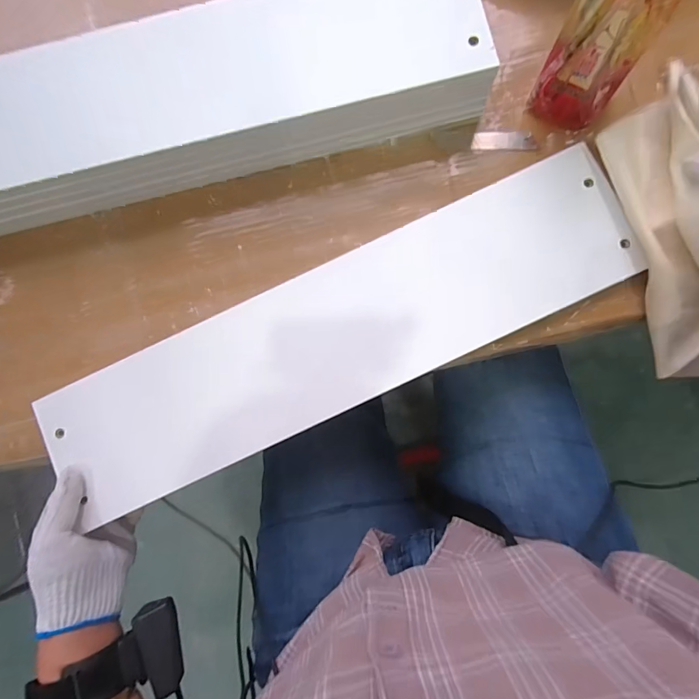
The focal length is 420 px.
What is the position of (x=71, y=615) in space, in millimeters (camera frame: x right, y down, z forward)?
(-224, 214, 340)

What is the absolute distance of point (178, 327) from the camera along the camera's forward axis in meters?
0.41

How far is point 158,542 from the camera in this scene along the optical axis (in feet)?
3.36

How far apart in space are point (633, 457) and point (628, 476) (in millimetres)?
55

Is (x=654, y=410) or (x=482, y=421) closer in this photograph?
(x=482, y=421)

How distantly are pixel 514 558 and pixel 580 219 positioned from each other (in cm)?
29.5

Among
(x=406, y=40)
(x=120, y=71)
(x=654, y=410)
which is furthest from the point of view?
(x=654, y=410)

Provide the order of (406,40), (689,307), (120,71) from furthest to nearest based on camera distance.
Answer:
(120,71), (406,40), (689,307)

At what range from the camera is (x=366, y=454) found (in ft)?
1.55

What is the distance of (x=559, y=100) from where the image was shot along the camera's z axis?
37.6 centimetres

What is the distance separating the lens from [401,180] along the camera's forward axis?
409 millimetres

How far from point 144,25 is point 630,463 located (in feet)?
4.50

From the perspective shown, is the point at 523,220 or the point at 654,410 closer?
the point at 523,220

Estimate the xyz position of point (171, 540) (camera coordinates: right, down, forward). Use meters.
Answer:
(-0.441, 0.472, 1.044)

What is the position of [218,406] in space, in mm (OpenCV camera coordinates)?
(-118, 52, 380)

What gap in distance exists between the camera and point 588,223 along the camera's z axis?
380 millimetres

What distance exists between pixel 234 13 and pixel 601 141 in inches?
14.66

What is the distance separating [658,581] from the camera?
261 millimetres

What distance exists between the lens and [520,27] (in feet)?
1.45

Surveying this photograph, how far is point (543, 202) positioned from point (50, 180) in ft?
1.62

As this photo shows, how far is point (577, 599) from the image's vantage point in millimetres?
258

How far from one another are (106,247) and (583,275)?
45.2cm

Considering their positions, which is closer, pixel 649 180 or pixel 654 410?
pixel 649 180
